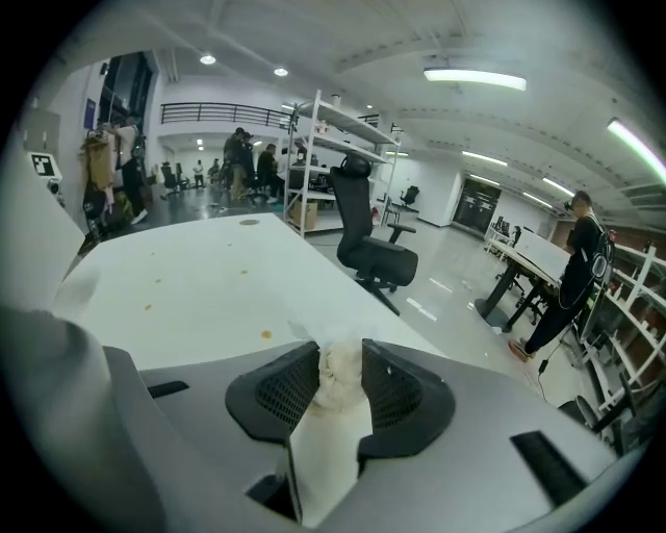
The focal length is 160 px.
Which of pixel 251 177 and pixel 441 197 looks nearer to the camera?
pixel 251 177

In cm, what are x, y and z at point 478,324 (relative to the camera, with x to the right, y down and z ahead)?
(139.2, 60.2, 124.1)

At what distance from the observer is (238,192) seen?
2.749m

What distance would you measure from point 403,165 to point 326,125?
527.3cm

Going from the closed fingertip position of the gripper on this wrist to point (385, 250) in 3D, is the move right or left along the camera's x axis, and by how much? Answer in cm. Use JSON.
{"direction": "right", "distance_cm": 26.8}

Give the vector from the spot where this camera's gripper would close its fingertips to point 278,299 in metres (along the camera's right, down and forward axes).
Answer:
(-0.069, -0.012, 0.074)

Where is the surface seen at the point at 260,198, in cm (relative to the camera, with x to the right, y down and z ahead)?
(-173.4, -144.3, 302.9)

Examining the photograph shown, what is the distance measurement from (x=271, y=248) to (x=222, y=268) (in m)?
0.100

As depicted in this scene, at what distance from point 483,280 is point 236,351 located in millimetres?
3164

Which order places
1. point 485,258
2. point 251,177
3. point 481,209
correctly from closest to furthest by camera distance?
point 251,177 < point 485,258 < point 481,209

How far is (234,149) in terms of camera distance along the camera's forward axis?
7.354 ft

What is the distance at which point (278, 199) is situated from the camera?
3.044 m

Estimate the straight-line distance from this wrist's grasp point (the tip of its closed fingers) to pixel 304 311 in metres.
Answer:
0.073

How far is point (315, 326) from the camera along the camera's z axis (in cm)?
15.7

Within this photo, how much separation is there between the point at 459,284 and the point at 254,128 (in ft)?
27.067

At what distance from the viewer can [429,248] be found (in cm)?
300.4

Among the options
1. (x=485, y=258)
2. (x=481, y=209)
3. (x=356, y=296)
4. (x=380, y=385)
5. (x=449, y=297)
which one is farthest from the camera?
(x=481, y=209)

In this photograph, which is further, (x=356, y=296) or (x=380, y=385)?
(x=356, y=296)

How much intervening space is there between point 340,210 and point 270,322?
0.898 m

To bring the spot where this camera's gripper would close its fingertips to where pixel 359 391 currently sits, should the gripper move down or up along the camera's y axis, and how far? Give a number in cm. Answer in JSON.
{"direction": "down", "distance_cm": 4.1}

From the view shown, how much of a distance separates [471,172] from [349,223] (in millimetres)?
6940

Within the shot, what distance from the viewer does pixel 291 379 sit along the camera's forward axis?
75 mm

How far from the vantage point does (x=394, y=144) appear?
2509 millimetres

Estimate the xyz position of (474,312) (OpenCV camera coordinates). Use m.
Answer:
(1.456, 0.524, 1.382)

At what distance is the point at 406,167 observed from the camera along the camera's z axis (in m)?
5.495

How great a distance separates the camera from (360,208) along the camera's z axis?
1.132 meters

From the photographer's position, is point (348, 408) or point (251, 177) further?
point (251, 177)
